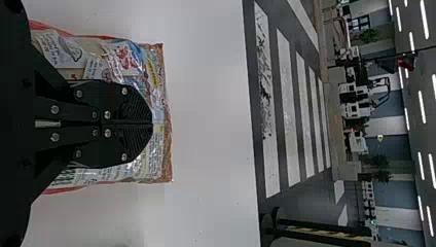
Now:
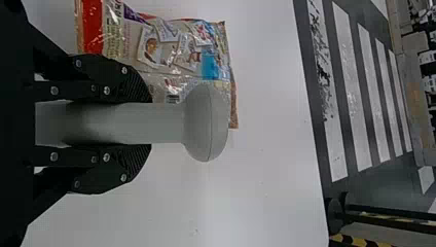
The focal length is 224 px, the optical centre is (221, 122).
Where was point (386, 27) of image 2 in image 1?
[317, 58]
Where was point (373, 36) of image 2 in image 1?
[307, 64]
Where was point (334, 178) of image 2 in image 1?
[268, 194]
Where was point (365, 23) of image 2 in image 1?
[302, 52]
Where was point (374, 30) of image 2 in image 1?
[308, 59]
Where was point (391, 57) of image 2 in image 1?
[319, 84]
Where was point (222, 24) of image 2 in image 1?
[159, 47]
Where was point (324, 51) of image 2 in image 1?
[267, 73]
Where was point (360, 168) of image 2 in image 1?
[290, 183]
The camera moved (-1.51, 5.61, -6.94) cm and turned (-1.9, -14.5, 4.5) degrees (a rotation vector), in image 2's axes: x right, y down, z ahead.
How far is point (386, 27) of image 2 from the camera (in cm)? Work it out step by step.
Same point in image 1: (317, 58)
Lens distortion: small
Without the rotation = (317, 58) rotated by (1.9, 14.5, -4.5) degrees = (389, 28)
Disparity in x = 389 - 386 = 3 px, too small to triangulate
Estimated depth ≈ 493.9 cm
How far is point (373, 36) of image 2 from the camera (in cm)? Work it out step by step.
Same point in image 1: (307, 64)
Lens distortion: small
Without the rotation = (307, 64) rotated by (1.9, 14.5, -4.5) degrees = (376, 37)
Disparity in x = 376 - 373 = 3 px, too small to triangulate
Estimated depth ≈ 409.3 cm
